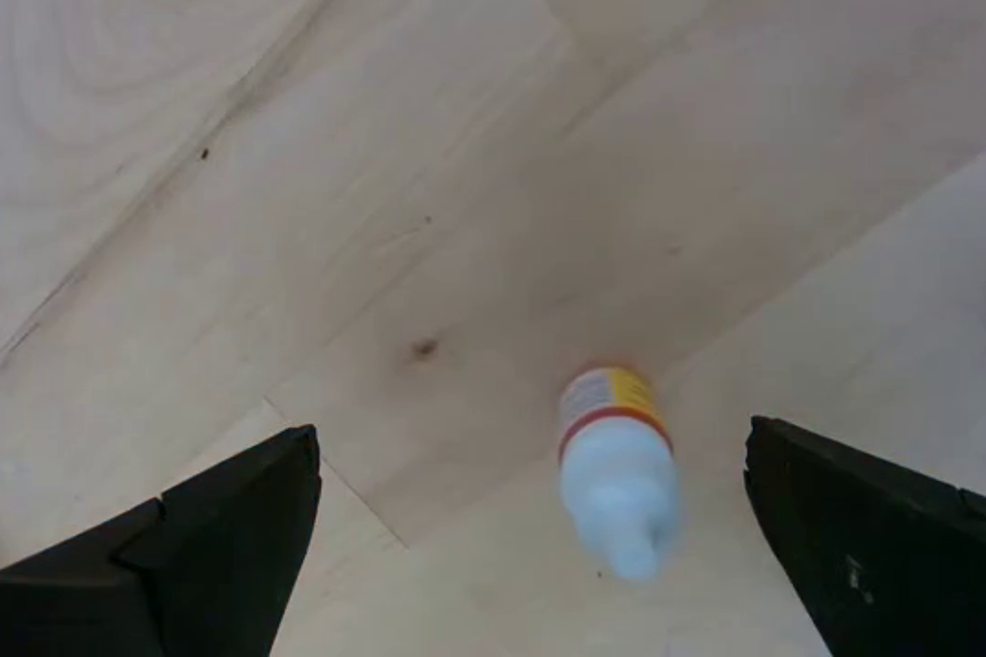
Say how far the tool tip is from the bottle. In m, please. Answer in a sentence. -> From the fingertips, the distance to the bottle comes to 0.02 meters.
